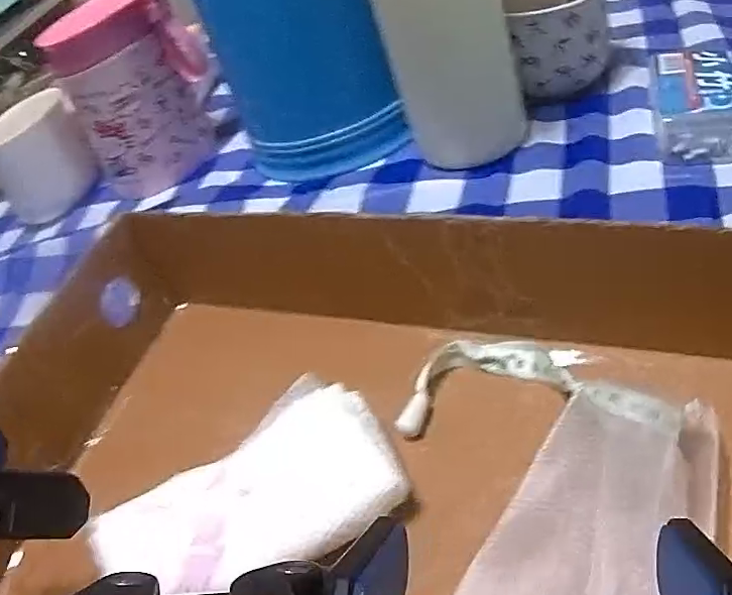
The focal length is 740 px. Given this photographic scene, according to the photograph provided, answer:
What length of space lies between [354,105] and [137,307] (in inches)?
6.81

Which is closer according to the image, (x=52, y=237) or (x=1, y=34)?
(x=52, y=237)

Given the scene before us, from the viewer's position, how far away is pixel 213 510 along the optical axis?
0.889 ft

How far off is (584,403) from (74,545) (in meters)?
0.23

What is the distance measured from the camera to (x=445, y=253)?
11.54 inches

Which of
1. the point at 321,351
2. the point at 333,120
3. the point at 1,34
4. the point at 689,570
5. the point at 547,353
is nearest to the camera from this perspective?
the point at 689,570

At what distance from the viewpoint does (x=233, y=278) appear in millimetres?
369

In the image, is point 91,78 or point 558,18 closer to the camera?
point 558,18

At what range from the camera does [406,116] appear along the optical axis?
432 millimetres

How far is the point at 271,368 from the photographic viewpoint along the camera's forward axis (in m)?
0.34

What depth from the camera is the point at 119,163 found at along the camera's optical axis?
52.1 centimetres

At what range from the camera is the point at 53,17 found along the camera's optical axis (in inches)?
48.91

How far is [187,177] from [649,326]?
369 millimetres

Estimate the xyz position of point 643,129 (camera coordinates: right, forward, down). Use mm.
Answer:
(153, 399, -97)

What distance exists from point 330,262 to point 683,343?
15.1 centimetres

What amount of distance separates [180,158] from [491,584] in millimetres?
406

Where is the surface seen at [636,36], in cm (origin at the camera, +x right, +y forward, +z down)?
(18.2, 48.5, -18.7)

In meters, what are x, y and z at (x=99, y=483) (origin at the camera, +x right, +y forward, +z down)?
(-0.128, 0.331, 0.083)

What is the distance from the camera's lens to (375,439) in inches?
10.56

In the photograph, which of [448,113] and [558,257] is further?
[448,113]

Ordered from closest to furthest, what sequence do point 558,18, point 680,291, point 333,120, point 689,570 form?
point 689,570
point 680,291
point 558,18
point 333,120

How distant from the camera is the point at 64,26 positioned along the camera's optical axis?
488mm

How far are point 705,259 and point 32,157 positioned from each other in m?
0.48
